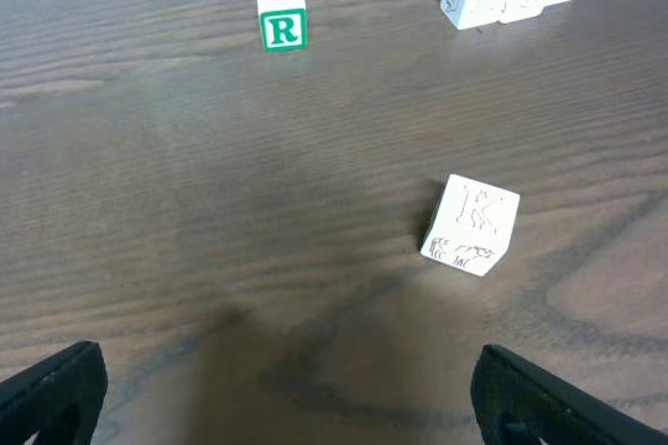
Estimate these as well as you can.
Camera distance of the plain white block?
0.169 meters.
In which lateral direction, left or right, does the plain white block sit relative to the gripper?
Right.
